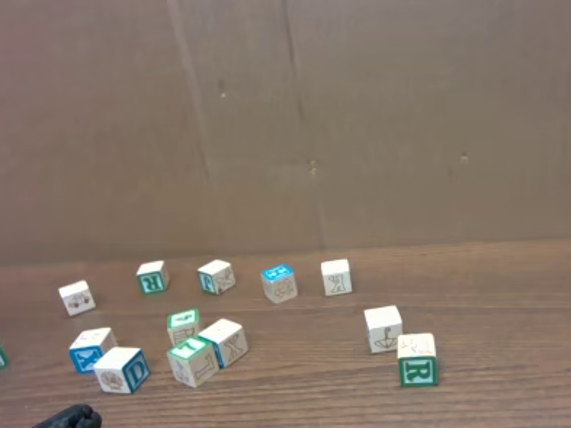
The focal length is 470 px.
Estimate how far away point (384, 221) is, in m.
0.637
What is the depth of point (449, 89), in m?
0.552
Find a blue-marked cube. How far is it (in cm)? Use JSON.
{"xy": [93, 343], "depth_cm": 45.4}
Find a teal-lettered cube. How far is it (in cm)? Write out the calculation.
Pixel: (416, 343)
Edge pixels: (418, 334), (418, 386)
Apparent size = 386 − 334 = 52 px
Real size ≈ 4.2 cm
Depth = focal length × real size / apparent size = 470 × 4.2 / 52 = 38.0 cm
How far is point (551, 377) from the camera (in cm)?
37.1
